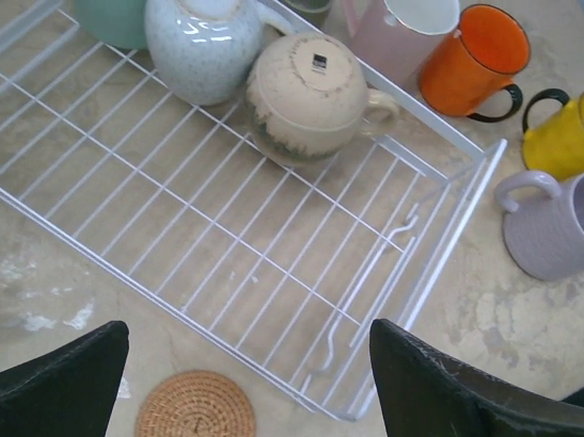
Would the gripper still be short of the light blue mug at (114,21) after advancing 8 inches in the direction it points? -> yes
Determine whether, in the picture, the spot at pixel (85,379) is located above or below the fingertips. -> below
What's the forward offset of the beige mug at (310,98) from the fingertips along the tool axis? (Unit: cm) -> 21.2 centimeters
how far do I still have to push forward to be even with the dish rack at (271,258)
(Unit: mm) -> 193 millimeters
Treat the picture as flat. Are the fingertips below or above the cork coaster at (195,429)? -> above
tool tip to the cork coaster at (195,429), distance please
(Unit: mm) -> 238 millimeters
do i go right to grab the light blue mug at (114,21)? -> no
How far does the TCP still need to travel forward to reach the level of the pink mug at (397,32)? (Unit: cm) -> 33.2 centimeters
